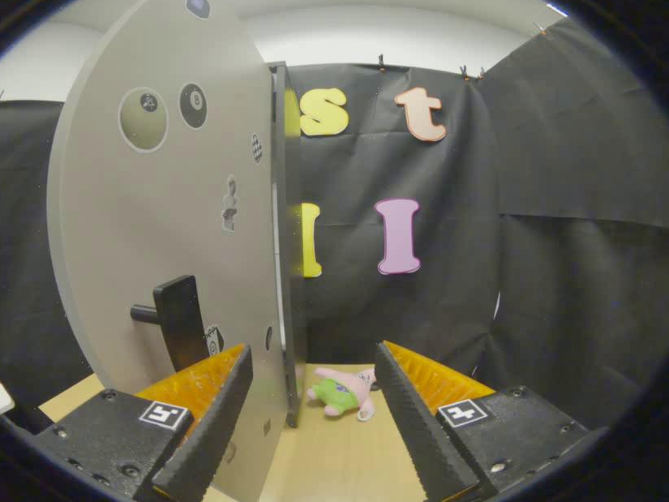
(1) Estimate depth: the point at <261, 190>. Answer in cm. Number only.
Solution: 36.3
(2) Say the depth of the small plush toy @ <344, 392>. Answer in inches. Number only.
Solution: 24.3
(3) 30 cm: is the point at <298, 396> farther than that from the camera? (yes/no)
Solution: yes
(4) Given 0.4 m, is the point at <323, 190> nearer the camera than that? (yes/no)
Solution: no
